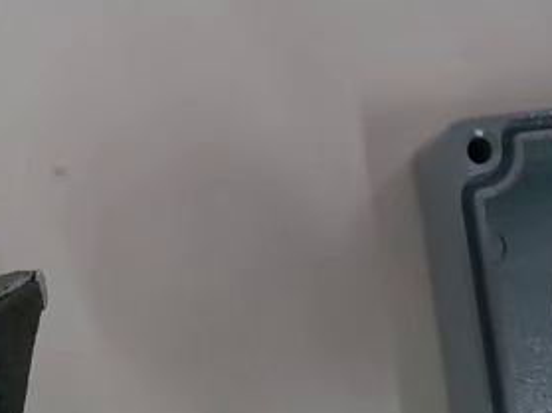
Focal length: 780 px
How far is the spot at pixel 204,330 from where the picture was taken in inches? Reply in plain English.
The spot at pixel 204,330 sits about 4.8 inches away.
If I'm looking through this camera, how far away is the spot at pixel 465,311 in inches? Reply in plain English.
Maybe 4.9 inches.
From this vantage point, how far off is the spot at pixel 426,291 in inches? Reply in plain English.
It's roughly 5.1 inches from the lens.
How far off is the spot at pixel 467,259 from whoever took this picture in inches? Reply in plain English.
Depth: 4.8 inches.
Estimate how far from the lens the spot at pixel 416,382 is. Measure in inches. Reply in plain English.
I'd estimate 4.9 inches.
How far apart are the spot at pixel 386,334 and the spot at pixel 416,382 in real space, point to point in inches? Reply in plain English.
Looks like 0.3 inches.
